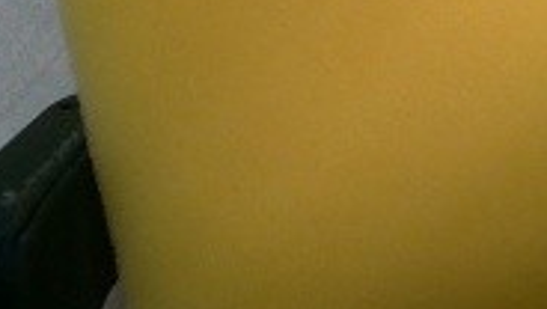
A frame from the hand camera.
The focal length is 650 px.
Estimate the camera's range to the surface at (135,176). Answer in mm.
75

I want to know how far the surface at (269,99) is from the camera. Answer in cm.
7.1

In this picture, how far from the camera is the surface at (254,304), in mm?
73

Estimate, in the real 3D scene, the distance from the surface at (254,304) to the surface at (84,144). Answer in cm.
2.9

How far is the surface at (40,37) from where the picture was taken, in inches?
4.2

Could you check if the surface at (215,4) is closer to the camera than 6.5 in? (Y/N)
Y.

